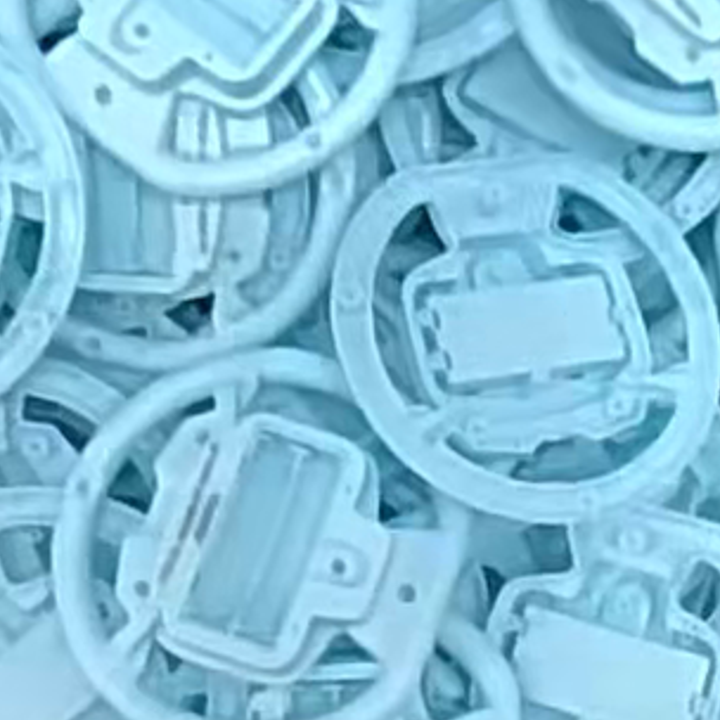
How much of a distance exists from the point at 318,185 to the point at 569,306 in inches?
2.93

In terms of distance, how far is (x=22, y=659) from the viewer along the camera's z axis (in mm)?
437

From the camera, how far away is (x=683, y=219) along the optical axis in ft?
1.520

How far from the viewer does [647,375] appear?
0.443 meters

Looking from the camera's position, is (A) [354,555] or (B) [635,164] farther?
(B) [635,164]

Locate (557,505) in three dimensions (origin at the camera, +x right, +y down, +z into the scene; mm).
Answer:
(51, 38, 429)

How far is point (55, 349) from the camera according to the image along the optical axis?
452 millimetres

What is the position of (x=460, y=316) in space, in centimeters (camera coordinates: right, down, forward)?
(2.7, -1.2, 44.1)

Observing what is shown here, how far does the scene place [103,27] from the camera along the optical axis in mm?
419

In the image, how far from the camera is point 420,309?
0.435 metres

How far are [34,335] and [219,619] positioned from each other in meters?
0.087

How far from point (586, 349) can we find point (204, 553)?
0.115 metres

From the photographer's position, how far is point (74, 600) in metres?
0.426

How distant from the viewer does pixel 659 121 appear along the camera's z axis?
1.423ft

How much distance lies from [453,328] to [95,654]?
12.3 centimetres

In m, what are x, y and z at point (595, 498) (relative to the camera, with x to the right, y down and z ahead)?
(0.061, 0.036, 0.429)

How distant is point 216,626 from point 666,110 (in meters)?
0.175

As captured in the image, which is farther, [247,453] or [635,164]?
[635,164]

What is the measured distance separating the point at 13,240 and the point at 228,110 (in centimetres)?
6.4

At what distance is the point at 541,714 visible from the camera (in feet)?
1.410
